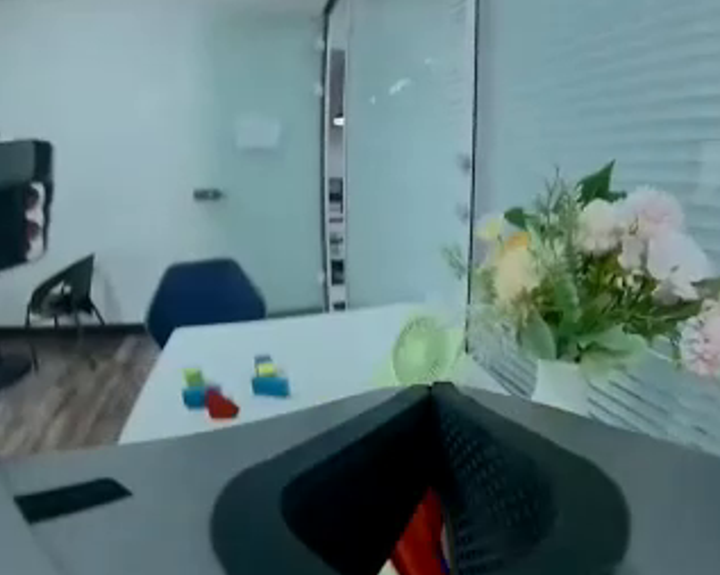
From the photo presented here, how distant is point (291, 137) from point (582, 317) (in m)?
2.47

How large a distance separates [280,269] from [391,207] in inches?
68.12

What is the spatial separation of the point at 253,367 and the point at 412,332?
1.077 feet

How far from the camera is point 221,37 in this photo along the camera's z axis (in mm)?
2000

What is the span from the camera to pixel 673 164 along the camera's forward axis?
0.815 feet

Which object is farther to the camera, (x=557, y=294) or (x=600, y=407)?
(x=600, y=407)

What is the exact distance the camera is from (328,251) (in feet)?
8.73

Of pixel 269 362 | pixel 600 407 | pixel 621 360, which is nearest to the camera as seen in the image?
pixel 621 360

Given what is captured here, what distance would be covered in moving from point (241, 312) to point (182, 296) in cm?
23.9

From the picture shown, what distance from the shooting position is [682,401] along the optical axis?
287mm

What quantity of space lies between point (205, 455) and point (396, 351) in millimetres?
508

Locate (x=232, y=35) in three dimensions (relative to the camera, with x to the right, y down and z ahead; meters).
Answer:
(-0.984, -1.703, 2.011)

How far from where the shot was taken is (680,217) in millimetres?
184

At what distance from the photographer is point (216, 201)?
7.767 feet

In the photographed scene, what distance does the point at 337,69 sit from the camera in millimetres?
2204

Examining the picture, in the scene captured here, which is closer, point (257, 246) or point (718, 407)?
point (718, 407)

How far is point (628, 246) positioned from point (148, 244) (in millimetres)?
2767

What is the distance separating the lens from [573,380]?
0.27 metres

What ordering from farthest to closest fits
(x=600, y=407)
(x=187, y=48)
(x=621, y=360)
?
(x=187, y=48), (x=600, y=407), (x=621, y=360)

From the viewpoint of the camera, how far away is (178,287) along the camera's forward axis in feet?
4.39

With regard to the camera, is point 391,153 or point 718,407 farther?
point 391,153

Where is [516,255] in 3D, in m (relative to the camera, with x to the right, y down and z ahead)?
(0.131, -0.024, 0.269)

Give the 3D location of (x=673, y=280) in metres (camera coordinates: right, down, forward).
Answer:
(0.203, 0.005, 0.171)
